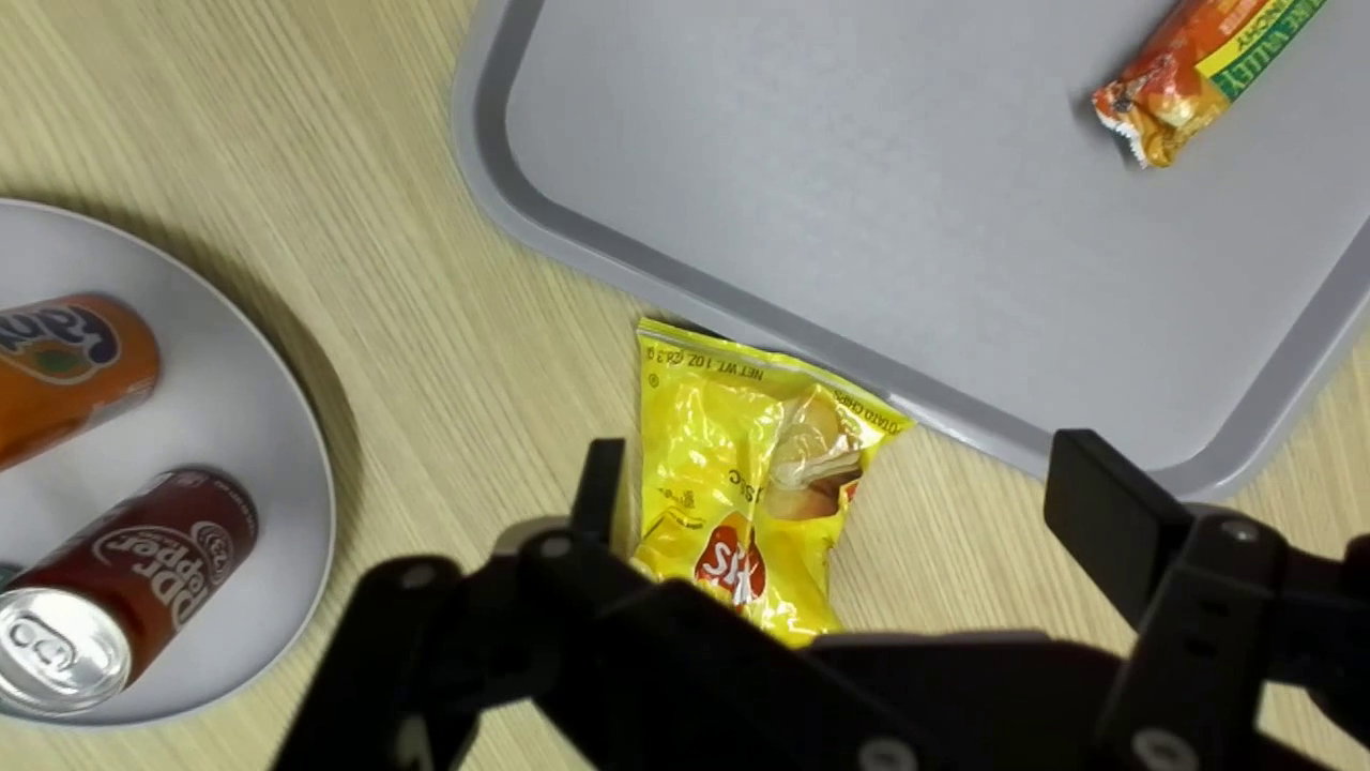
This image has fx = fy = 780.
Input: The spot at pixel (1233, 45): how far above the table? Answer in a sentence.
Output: Its height is 3.0 cm.
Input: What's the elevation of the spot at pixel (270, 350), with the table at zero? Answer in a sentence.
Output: It's 1.7 cm up.
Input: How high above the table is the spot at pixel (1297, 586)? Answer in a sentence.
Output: It's 26.8 cm up.
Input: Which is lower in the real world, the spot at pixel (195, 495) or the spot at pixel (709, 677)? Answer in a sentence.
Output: The spot at pixel (195, 495) is lower.
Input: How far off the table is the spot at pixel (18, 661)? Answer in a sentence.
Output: It's 10.7 cm up.
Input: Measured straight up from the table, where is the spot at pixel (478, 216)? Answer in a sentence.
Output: Its height is 0.0 cm.
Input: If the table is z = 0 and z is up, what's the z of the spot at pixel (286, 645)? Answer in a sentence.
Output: It's 1.6 cm up.
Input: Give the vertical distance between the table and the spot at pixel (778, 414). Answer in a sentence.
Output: Its height is 4.4 cm.
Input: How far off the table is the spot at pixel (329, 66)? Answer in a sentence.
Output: It's 0.0 cm up.
